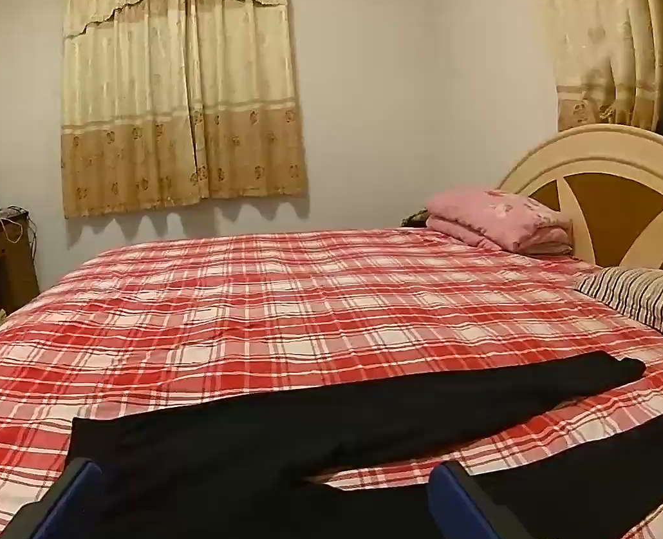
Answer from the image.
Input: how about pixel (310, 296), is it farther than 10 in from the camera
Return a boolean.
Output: True
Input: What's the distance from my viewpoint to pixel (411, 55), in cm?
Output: 235.9 cm
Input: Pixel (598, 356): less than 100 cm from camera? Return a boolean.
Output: True
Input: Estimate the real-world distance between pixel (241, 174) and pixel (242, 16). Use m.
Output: 1.052 m
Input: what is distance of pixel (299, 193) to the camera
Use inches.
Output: 96.8 in
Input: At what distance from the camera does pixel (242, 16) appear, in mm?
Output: 2070 mm
